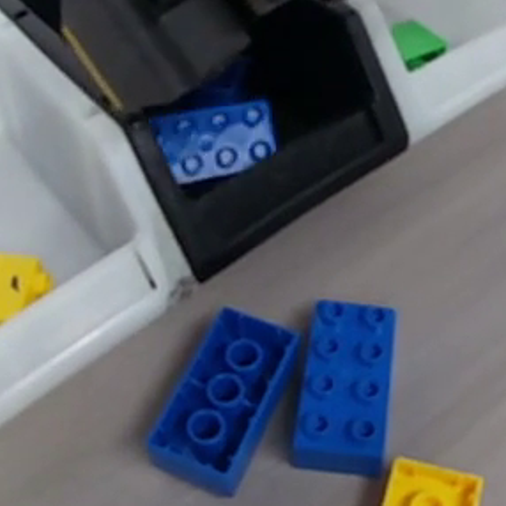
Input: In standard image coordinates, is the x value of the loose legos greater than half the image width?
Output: Yes.
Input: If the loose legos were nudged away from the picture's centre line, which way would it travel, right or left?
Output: Right.
